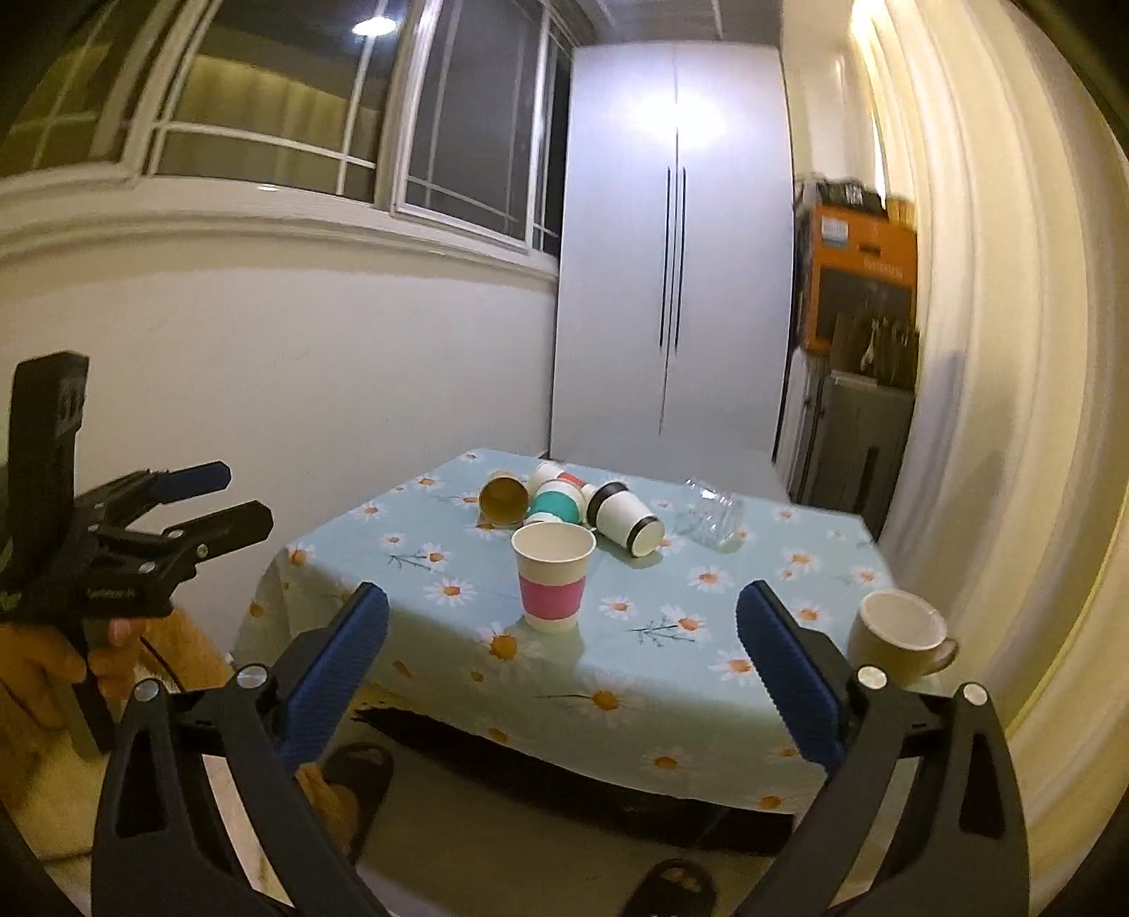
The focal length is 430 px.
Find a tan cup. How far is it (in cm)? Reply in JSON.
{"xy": [503, 501], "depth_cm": 60.4}
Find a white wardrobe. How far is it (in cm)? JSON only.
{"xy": [676, 250], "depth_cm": 157.8}
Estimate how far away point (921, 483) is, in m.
0.893
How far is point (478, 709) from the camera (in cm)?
40.1
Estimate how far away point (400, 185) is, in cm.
86.6
